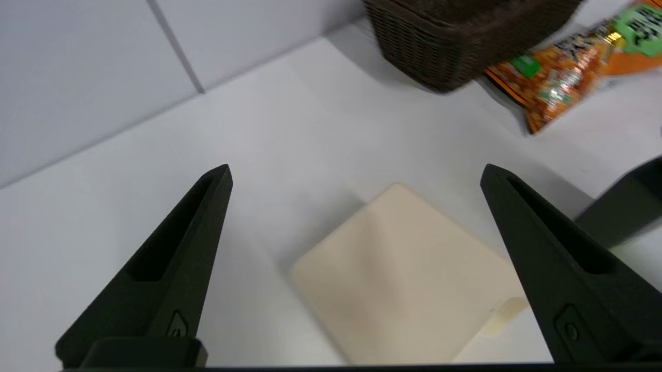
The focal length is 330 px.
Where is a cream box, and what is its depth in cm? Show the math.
Pixel: (408, 274)
Endpoints: (352, 215), (461, 351)
Size in pixels = √((461 - 352)² + (351 - 215)²) = 174 px
Actual size ≈ 10.7 cm
Depth = focal length · actual size / size in pixels = 330 · 10.7 / 174 = 20.3 cm
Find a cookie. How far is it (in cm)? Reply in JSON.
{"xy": [563, 73], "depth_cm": 34.2}
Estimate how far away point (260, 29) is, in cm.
45.8
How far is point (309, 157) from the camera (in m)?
0.391
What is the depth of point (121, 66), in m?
0.393
